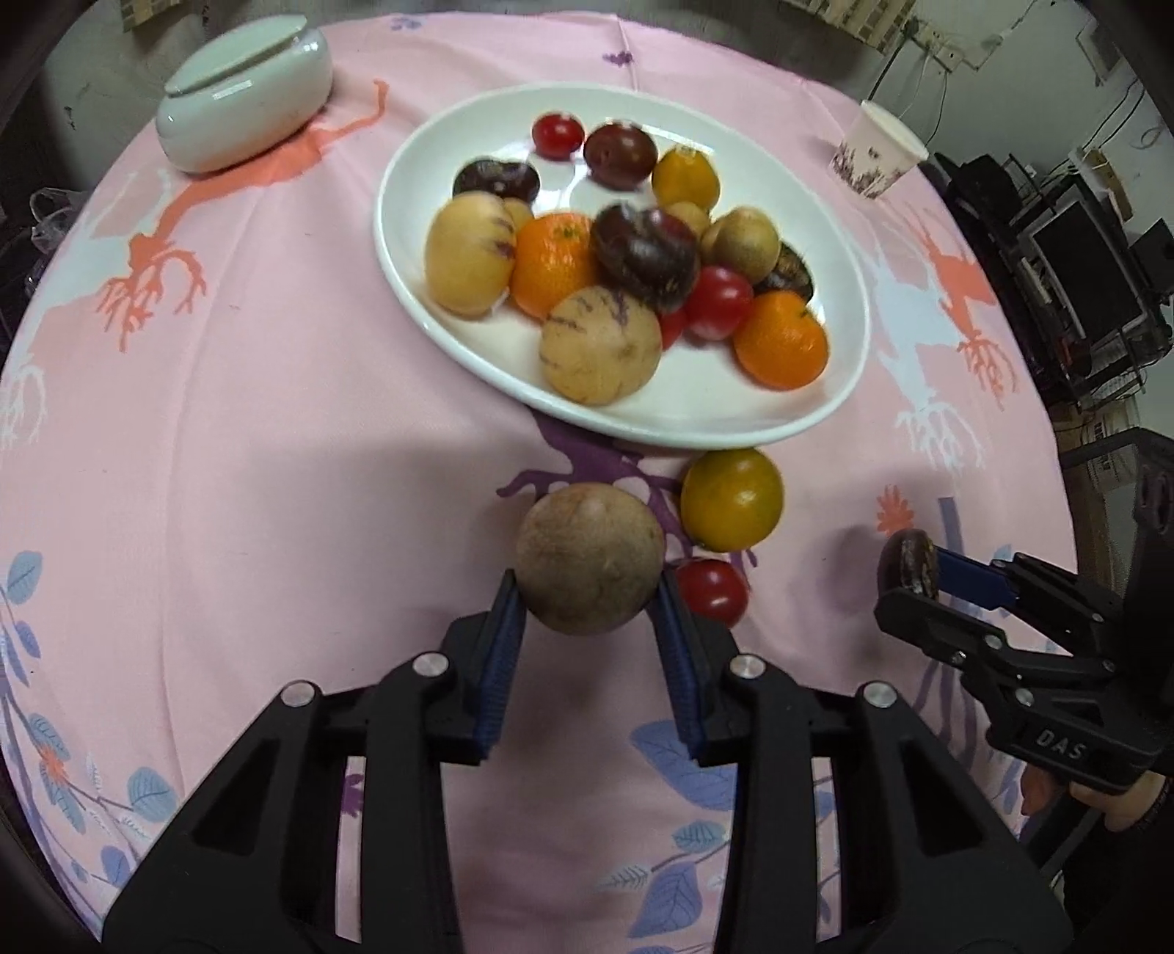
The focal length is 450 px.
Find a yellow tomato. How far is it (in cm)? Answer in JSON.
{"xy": [731, 494], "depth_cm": 14.9}
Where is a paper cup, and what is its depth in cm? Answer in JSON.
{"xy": [878, 150], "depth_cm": 23.9}
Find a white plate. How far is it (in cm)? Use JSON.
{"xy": [698, 402], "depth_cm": 18.2}
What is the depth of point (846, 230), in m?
0.27
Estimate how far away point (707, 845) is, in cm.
13.6
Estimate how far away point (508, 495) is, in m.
0.17
